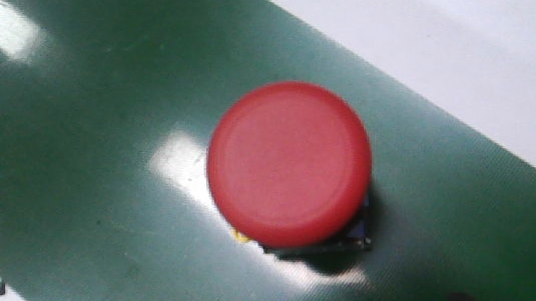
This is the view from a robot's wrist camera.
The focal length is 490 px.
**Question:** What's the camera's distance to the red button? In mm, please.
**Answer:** 109 millimeters

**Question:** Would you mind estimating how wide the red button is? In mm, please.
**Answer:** 37 millimeters

